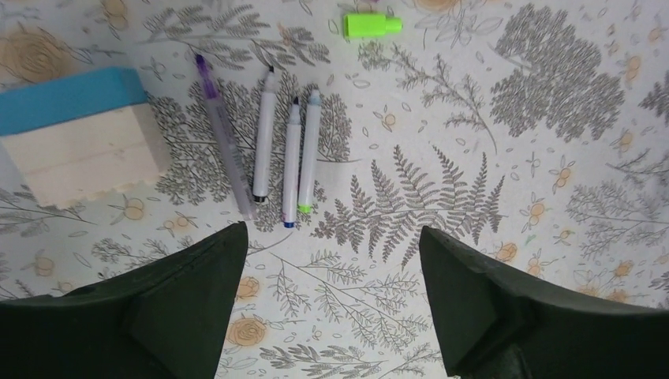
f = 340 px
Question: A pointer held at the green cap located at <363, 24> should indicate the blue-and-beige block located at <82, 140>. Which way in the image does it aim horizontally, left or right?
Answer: Left

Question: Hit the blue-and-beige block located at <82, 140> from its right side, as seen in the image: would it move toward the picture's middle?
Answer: No

